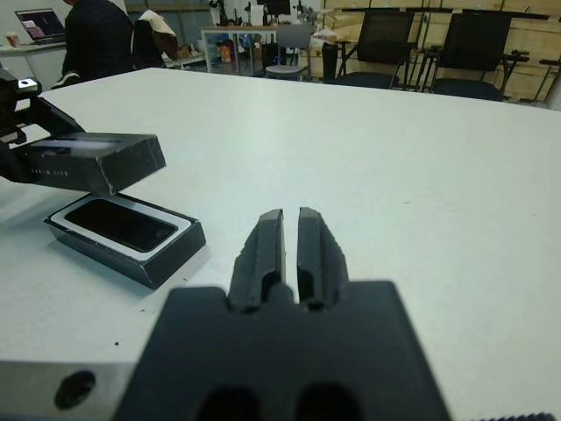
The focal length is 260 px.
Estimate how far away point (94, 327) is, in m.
0.144
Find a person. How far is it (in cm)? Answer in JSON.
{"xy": [95, 39], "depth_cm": 139.6}
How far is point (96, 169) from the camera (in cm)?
17.4
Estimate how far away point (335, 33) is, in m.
2.442
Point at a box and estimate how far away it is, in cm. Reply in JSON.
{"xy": [166, 254], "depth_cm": 16.3}
